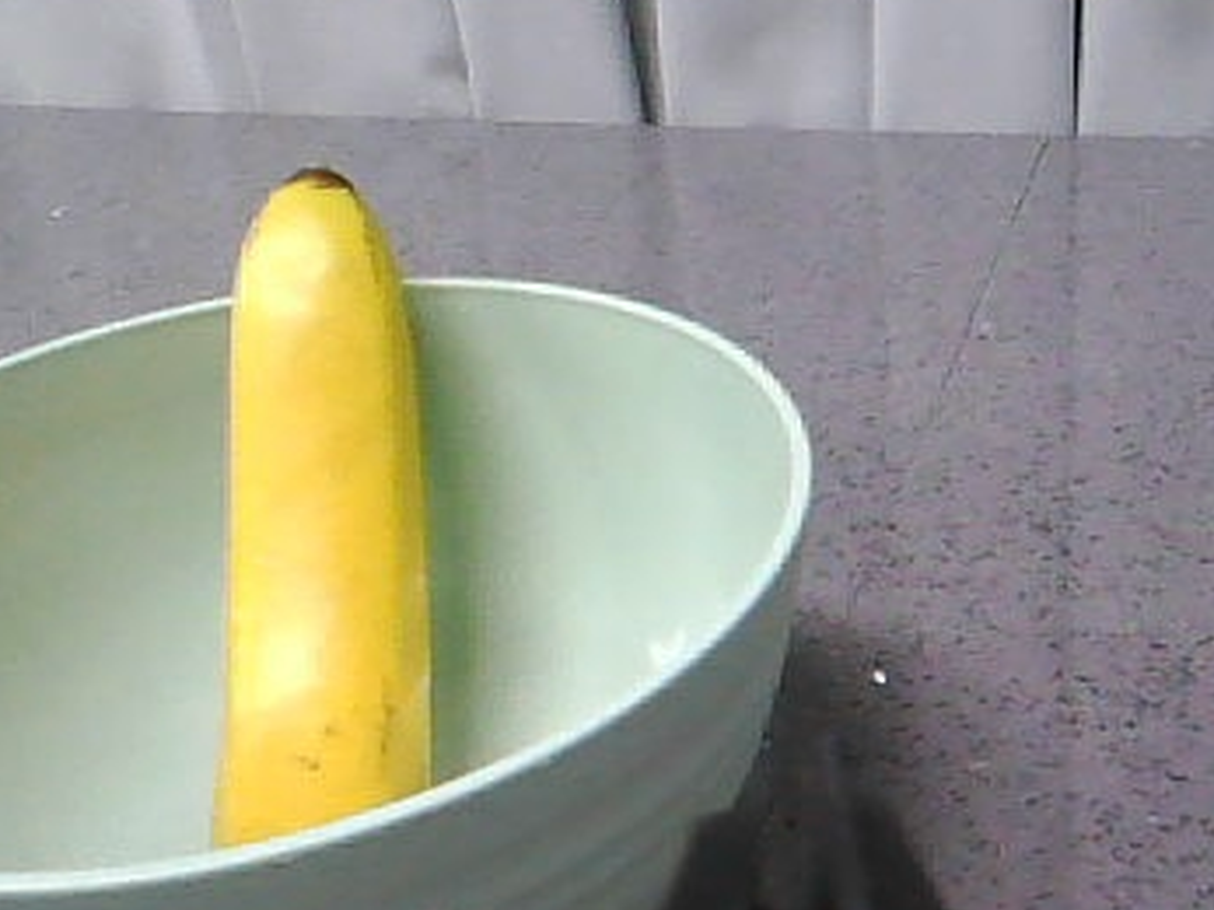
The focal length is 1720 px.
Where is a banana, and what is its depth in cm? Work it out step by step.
Location: (330, 509)
Edges: (229, 507), (428, 507)
Apparent span = 428 - 229 = 199 px
Actual span: about 4.0 cm
Distance = focal length * actual span / apparent span = 1720 * 4.0 / 199 = 34.6 cm
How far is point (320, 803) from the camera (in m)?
0.315
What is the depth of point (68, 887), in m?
0.222
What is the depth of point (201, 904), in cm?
22.5
